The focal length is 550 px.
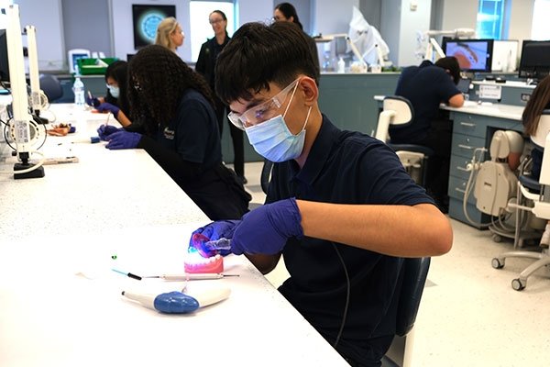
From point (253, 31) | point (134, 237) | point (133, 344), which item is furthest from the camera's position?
point (134, 237)

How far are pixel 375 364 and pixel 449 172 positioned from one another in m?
3.00

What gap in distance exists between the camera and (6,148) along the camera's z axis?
2281mm

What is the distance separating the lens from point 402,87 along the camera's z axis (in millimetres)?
3957

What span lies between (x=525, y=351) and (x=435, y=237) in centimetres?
146

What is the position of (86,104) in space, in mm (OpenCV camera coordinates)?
(-1527, -643, 4449)

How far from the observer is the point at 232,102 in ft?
3.42

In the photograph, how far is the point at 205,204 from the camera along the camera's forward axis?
6.87ft

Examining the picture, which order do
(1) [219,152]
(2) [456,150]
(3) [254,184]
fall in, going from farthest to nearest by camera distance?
(3) [254,184] > (2) [456,150] > (1) [219,152]

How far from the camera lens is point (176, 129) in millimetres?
2113

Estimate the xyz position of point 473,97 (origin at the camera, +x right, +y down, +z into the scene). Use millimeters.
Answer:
(1560, -674, 4316)

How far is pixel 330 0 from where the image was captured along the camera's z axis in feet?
28.1

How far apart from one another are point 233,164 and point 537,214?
9.97 ft

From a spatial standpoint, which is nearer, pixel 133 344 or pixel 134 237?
pixel 133 344

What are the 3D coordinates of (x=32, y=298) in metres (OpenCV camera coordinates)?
(-0.40, 0.19, 0.90)

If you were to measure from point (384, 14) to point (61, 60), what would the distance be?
4.96 metres

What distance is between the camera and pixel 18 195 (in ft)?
5.25

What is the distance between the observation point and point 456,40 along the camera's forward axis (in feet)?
18.2

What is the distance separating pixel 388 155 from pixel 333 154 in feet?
0.37

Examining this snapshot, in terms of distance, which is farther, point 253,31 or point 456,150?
point 456,150

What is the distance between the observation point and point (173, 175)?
2100mm

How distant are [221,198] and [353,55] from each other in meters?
6.79

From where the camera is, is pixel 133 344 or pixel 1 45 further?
pixel 1 45
